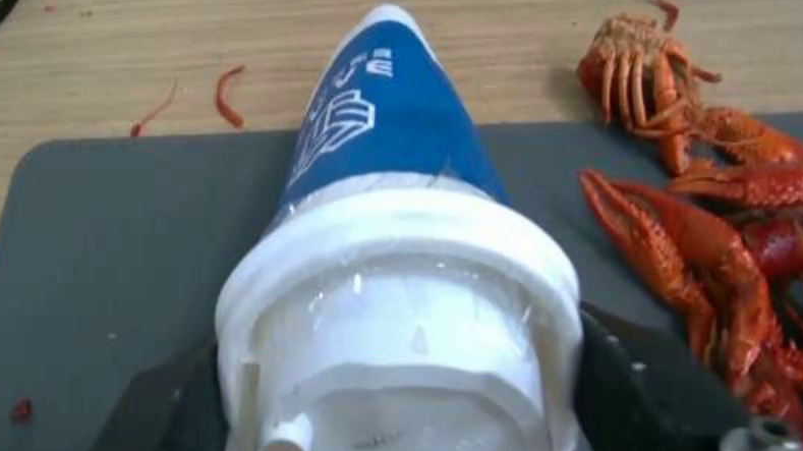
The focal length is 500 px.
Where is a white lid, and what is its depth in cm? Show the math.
Pixel: (399, 432)
Edges: (223, 389), (573, 365)
Size in the image = sqrt((573 - 223)^2 + (389 - 365)^2) = 351 px
Real size ≈ 8.3 cm
Distance from the camera = focal length * real size / size in the image = 500 * 8.3 / 351 = 11.8 cm
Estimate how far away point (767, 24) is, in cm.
31.1
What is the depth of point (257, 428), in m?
0.115
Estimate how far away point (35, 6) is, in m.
0.264
